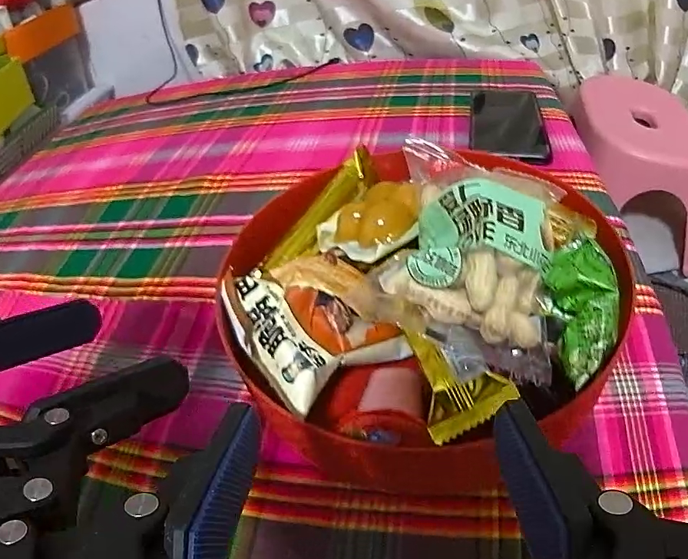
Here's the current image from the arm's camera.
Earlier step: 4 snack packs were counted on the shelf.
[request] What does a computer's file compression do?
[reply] Makes files smaller
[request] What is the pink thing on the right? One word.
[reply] Stool
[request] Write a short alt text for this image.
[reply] A robot gripper reaches toward a red container of wrapped snacks on a plaid-covered table.
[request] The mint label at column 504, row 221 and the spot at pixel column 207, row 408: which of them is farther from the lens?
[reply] the spot at pixel column 207, row 408
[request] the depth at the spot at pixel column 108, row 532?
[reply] approx. 2.6 inches
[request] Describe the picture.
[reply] A round red container full of packaged snacks sits on a bright plaid tablecloth, with a dark gripper in the foreground and a phone and pink stool behind.
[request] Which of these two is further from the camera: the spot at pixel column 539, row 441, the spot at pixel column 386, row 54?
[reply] the spot at pixel column 386, row 54
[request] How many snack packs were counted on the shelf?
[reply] 4 snack packs
